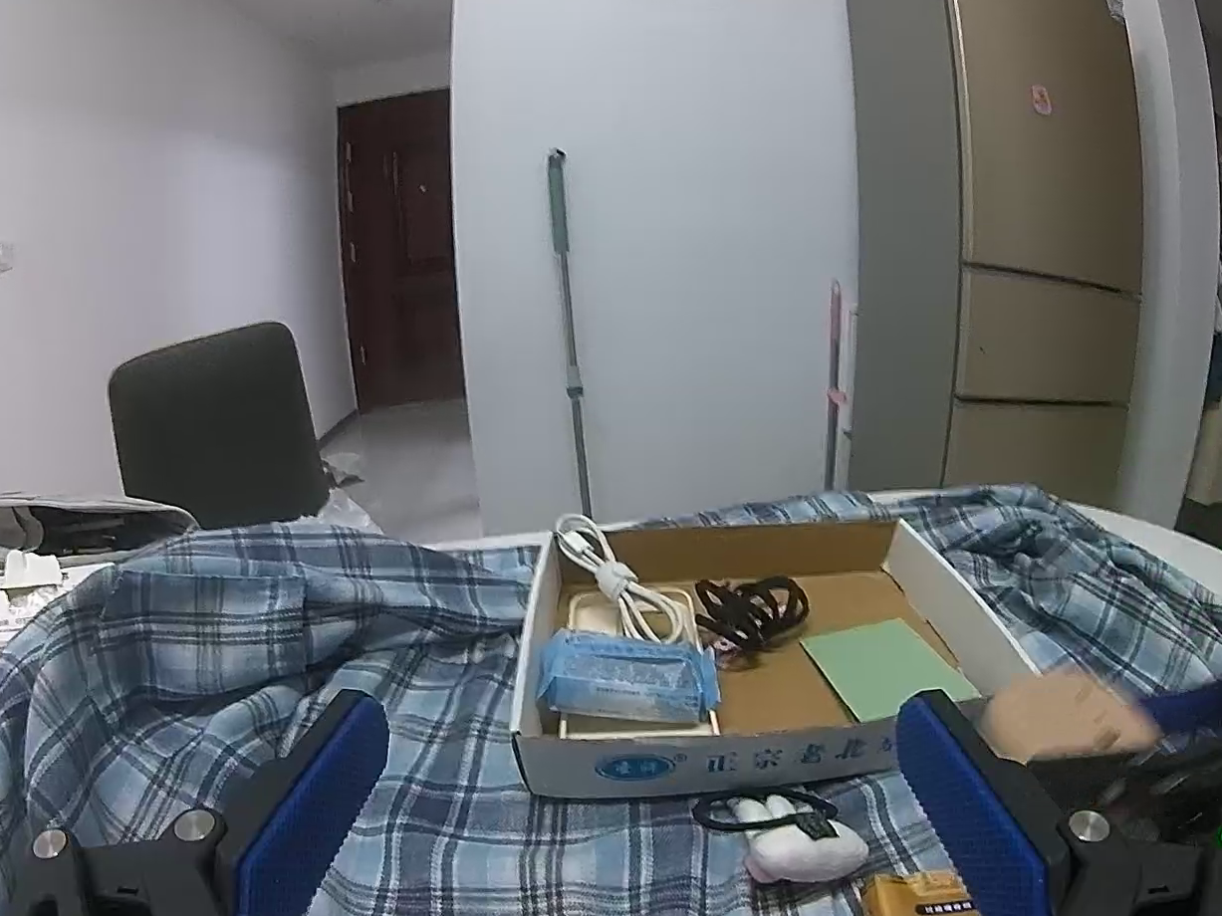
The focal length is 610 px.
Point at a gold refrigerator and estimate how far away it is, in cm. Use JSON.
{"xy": [995, 99], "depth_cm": 76.6}
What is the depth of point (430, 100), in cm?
309.7
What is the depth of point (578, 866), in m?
0.203
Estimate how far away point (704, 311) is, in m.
1.371
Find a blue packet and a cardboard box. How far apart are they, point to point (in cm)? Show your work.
Blue packet: pixel (592, 673), depth ~ 26.7 cm
Cardboard box: pixel (868, 588), depth ~ 39.3 cm
Offset in the image plane ~ 17.6 cm
Depth offset = 39.3 - 26.7 = 12.6 cm
Straight-line distance = sqrt(offset in the image plane**2 + depth offset**2) = sqrt(17.6**2 + 12.6**2) = 21.6 cm
